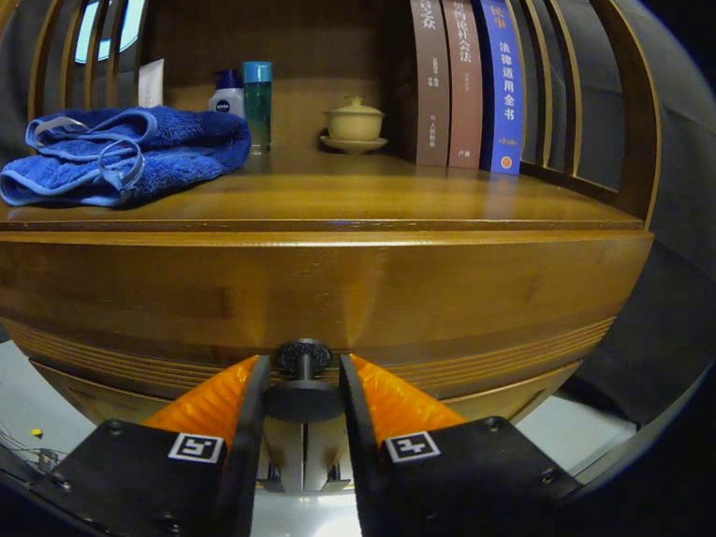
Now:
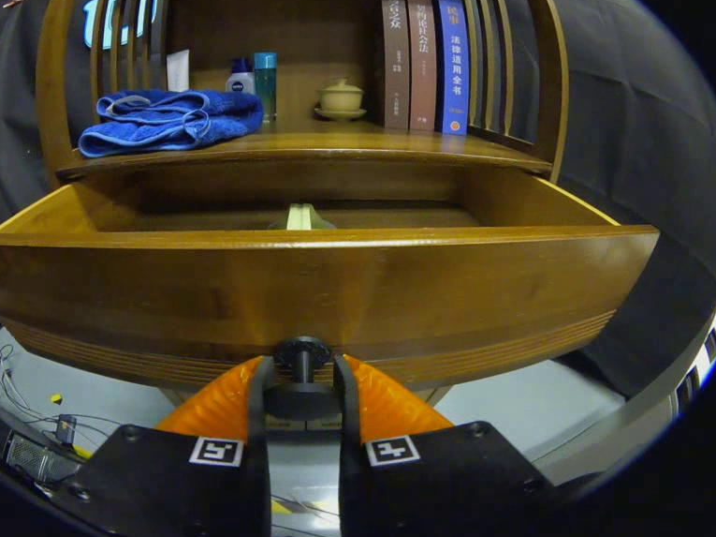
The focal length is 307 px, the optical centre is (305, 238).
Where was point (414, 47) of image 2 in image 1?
[453, 54]
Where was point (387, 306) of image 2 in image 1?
moved
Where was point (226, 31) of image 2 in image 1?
[216, 39]
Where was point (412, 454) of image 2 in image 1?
on the gripper
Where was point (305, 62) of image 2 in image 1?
[311, 76]
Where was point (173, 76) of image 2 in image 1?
[144, 92]
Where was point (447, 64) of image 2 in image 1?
[497, 78]
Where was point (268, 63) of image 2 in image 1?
[261, 75]
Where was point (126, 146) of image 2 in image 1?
[43, 195]
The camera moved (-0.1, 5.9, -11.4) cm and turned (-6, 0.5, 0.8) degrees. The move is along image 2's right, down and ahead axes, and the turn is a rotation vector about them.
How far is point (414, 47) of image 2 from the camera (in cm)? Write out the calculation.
In image 1: (453, 54)
Lens distortion: too large to triangulate
Depth by eye ≈ 32.4 cm
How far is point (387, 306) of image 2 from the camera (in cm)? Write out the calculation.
In image 1: it moved, so can't triangulate
Depth by eye ≈ 12.1 cm
